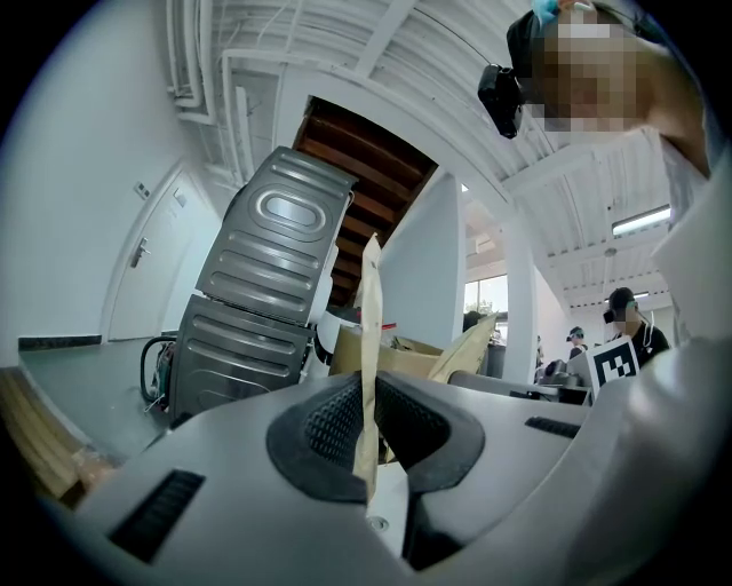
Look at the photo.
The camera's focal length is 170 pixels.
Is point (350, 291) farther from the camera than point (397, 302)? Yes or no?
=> yes
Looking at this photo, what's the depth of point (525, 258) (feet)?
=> 4.4 feet
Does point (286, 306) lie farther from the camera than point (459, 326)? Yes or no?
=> no
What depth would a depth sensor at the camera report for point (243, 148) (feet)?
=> 4.2 feet
